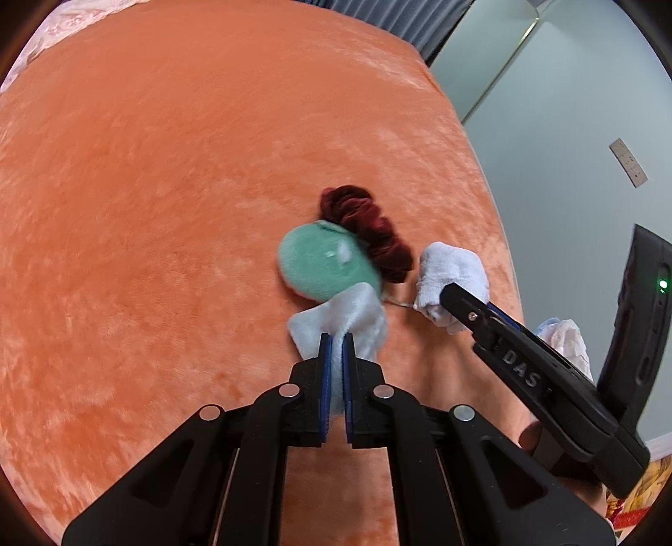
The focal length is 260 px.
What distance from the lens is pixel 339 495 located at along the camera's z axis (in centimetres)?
12.8

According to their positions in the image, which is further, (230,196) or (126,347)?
(230,196)

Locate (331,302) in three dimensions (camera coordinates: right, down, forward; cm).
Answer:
(-0.3, 1.6, 14.3)

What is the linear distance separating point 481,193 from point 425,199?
155 millimetres

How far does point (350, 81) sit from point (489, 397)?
50.1 cm

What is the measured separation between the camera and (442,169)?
1.091 feet

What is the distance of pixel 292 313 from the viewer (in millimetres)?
172

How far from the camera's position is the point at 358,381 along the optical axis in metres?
0.081

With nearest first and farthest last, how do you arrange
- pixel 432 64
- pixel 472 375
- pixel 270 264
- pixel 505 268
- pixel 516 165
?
pixel 270 264 < pixel 472 375 < pixel 505 268 < pixel 516 165 < pixel 432 64

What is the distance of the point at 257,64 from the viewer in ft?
0.962

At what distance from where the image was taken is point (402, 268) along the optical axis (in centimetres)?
17.4

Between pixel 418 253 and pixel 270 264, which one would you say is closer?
pixel 270 264

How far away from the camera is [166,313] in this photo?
0.138m

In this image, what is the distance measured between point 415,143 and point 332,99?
136mm

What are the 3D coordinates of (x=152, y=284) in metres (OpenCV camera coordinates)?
(-0.122, 0.007, 0.140)

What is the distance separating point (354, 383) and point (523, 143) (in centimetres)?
168.6

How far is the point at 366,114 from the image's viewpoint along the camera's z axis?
1.056ft
